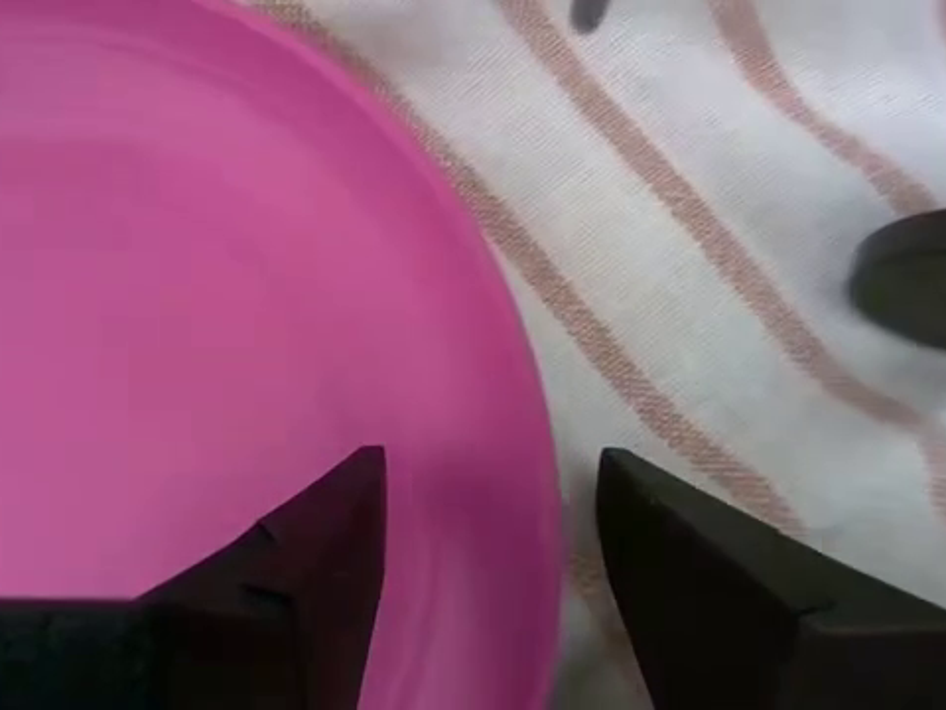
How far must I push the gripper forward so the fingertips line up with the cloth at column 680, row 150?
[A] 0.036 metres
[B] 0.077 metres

A

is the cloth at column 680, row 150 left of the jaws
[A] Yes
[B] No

B

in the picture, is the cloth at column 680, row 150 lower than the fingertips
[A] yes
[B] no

B

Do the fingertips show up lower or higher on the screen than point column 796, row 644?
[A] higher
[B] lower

A

